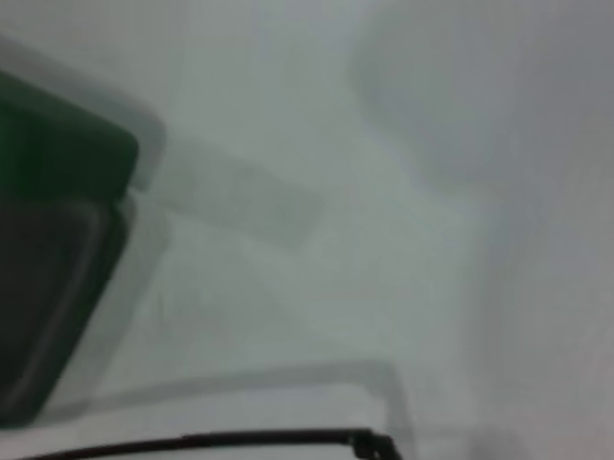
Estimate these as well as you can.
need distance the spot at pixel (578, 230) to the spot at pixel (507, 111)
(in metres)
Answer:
0.033
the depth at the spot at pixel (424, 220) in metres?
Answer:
0.223
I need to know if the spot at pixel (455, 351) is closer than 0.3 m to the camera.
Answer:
yes
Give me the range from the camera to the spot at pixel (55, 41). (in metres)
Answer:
0.236
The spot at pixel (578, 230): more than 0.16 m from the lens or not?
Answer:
yes
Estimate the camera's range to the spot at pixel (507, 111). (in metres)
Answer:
0.223
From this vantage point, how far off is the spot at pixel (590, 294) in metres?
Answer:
0.219
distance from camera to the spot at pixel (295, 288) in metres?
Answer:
0.224
